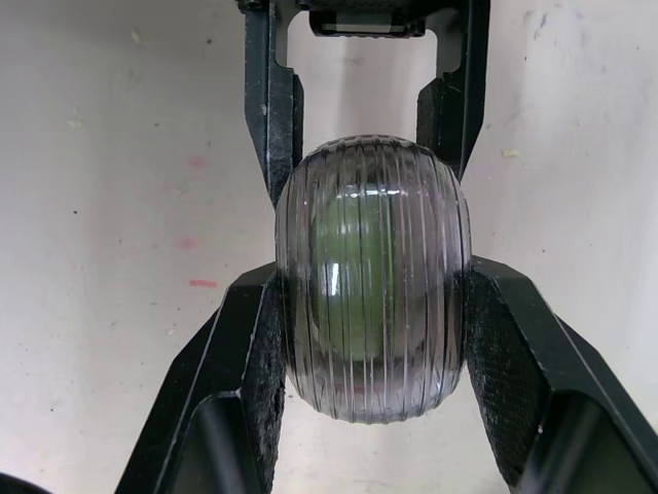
(1) Estimate how far from the lens the green soap at (355, 270) is. Reply in plain English.
Solution: I'd say 0.081 meters.
(2) Estimate how far from the lens the spot at pixel (564, 200) is. Reply in plain English.
Solution: I'd say 0.209 meters.
(3) Estimate how far from the lens the spot at pixel (295, 372) is. Reply in plain English.
Solution: I'd say 0.092 meters.
(4) Estimate how far from the lens the spot at pixel (343, 55) is. Reply in plain English.
Solution: I'd say 0.179 meters.
